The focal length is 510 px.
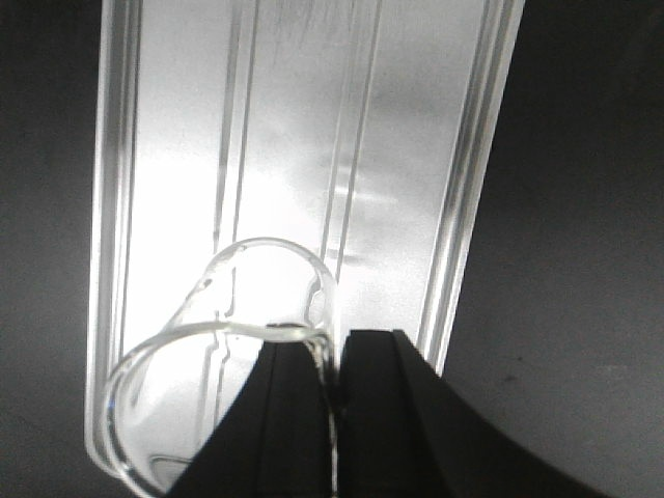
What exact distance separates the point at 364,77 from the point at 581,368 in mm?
140

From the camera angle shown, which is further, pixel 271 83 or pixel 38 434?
pixel 38 434

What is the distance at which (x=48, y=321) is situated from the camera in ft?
0.730

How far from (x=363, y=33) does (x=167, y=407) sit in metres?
0.176

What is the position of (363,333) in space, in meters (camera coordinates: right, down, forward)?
(0.006, 0.021, 0.106)

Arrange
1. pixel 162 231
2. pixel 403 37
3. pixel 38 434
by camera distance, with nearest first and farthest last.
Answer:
1. pixel 403 37
2. pixel 162 231
3. pixel 38 434

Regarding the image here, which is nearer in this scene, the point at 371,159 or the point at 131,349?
the point at 371,159

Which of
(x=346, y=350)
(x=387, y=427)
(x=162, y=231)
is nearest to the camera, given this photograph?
(x=387, y=427)

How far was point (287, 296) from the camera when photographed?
21.0 centimetres

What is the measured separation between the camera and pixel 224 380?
0.221 meters

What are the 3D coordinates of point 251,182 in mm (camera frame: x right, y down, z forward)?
(-32, -20, 201)

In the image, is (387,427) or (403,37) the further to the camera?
(403,37)

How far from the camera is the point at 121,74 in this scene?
0.655 feet

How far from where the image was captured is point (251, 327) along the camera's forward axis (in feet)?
0.686

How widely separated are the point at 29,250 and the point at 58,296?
0.91 inches

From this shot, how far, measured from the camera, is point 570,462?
0.688 ft

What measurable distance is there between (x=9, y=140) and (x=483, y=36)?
192 millimetres

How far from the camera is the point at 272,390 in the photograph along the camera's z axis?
0.087 metres

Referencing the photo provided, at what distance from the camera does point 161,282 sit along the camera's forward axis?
0.213 metres

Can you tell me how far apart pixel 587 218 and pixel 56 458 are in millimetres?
252

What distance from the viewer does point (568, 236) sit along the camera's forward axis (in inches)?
7.63

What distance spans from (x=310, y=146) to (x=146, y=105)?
66mm

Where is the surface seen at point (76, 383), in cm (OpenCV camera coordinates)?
(-11.3, 6.7, 22.7)
